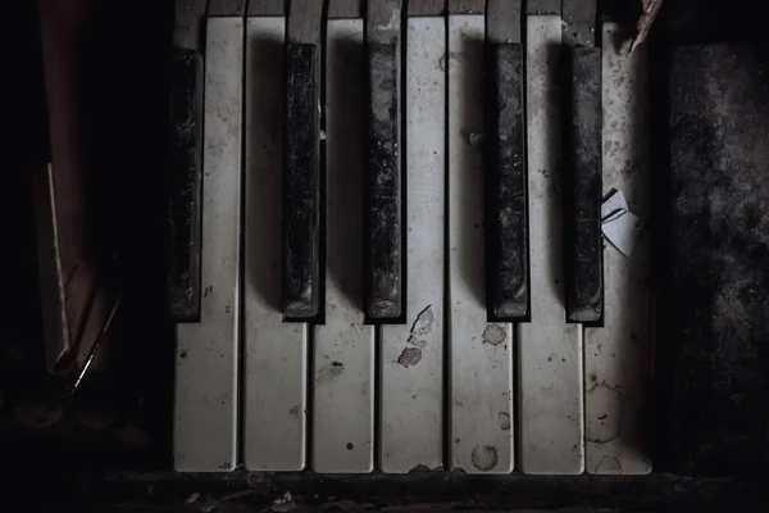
### Give me the width of the black piano key at (x=383, y=186), please. In cm, please.
1.0 cm

### What is the true length of the debris on keys at (x=620, y=223), not its size in pixels?
A. 2.1 cm B. 4.1 cm
A

### Can u tell how long the black piano key at (x=383, y=186) is
A. 5.8 cm B. 8.9 cm C. 13.8 cm D. 21.3 cm
B

### I need the width of the debris on keys at (x=620, y=223). In cm, please.
1.3 cm

